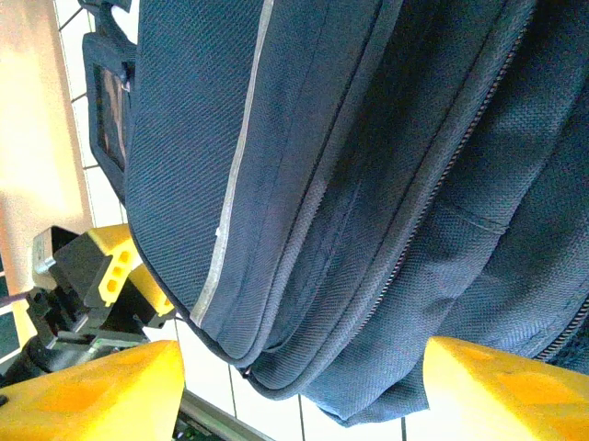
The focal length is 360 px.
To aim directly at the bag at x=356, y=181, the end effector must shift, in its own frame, up.
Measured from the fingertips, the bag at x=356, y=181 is 6 cm away.
